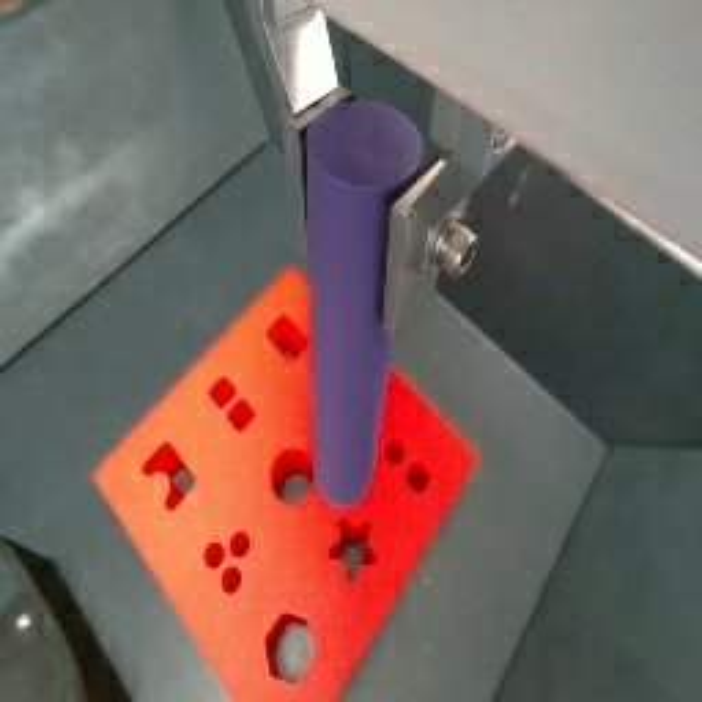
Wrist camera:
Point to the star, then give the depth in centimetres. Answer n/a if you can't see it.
(352, 547), 37.1 cm

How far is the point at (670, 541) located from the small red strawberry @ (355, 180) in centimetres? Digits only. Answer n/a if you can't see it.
n/a

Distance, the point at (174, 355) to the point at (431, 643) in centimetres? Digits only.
32.5

